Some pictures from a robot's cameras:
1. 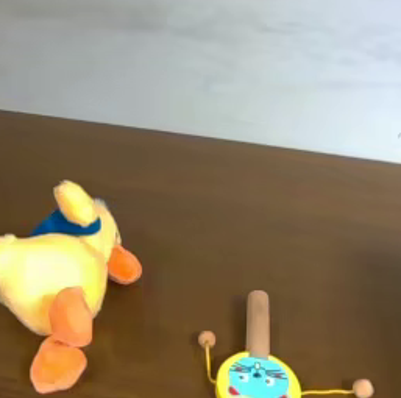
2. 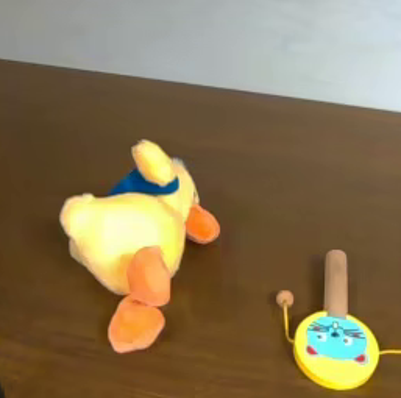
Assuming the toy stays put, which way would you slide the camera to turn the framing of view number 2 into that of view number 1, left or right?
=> right
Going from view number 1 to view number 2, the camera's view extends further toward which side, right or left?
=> left
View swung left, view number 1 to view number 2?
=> yes
